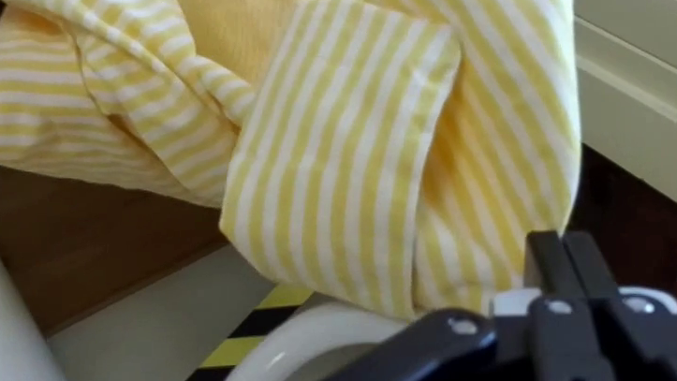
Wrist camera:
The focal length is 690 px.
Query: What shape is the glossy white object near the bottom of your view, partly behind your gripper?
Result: The part I can see is curved, like an arc.
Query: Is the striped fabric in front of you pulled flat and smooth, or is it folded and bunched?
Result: Folded and bunched.
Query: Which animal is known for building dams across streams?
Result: Beavers are known for building dams across streams.
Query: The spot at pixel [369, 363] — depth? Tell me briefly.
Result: 10.9 centimeters.
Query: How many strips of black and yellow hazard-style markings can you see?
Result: I can see one strip with black and yellow markings.
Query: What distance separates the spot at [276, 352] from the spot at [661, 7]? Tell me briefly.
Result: Around 69.4 centimeters.
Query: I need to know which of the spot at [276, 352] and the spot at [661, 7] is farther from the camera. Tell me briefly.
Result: The spot at [661, 7] is deeper.
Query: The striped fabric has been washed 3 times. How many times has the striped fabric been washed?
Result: 3 times.
